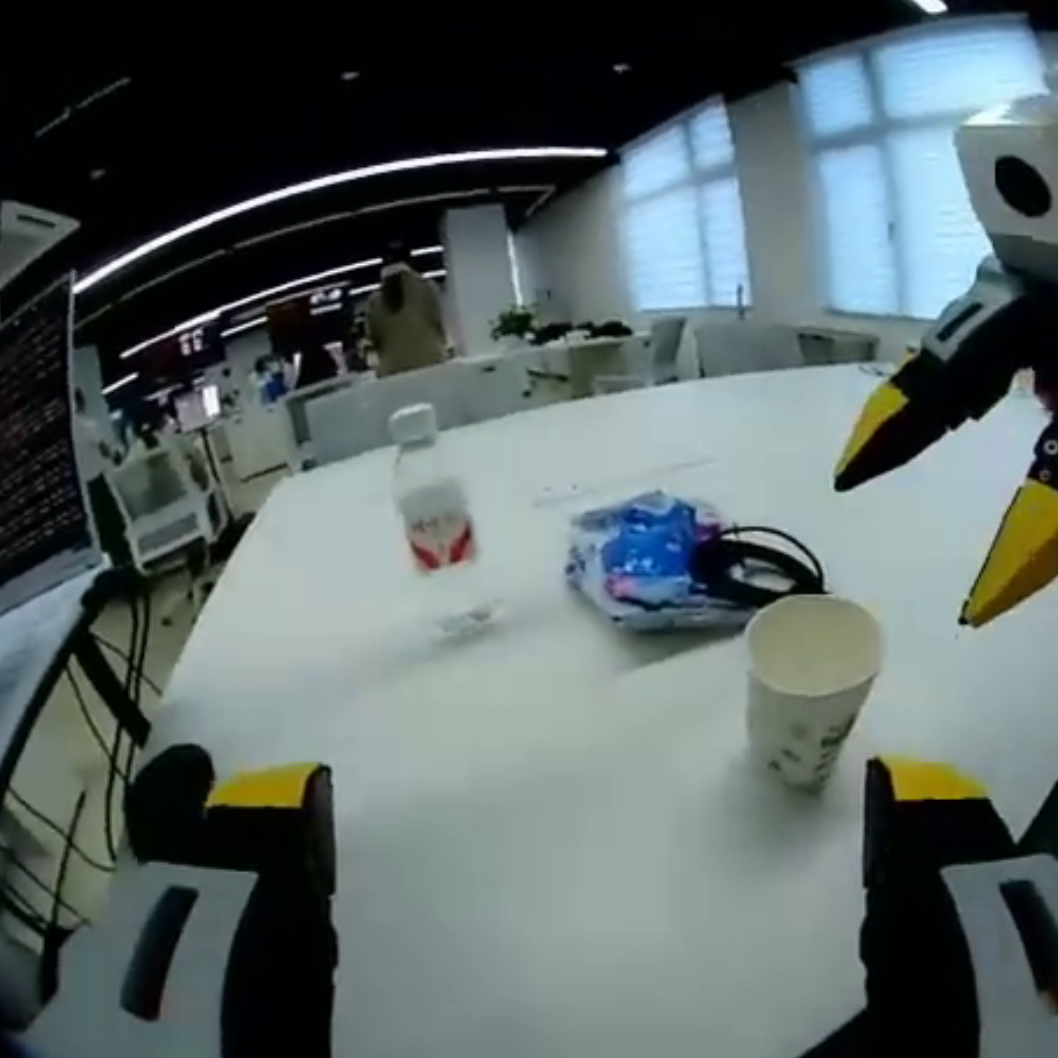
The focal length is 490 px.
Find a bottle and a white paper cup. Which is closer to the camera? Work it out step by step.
Bottle: at (432, 504), depth: about 32.3 cm
White paper cup: at (814, 649), depth: about 22.7 cm
Compare the depths: 22.7 < 32.3
Closer to the camera: white paper cup
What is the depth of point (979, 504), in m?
0.476
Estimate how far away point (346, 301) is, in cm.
277.5
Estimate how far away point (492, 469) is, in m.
0.760
